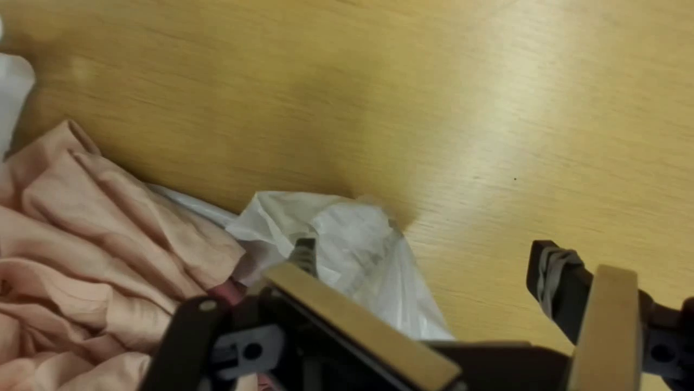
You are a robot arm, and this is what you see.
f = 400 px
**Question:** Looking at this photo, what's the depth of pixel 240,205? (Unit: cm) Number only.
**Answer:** 28.3

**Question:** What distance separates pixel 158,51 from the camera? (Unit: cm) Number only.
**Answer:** 23.8

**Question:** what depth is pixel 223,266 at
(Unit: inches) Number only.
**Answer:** 10.1

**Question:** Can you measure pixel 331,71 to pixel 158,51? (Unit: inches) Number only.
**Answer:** 4.1

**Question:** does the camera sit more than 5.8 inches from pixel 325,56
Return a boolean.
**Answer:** True

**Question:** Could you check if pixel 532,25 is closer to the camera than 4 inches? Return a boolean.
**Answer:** False

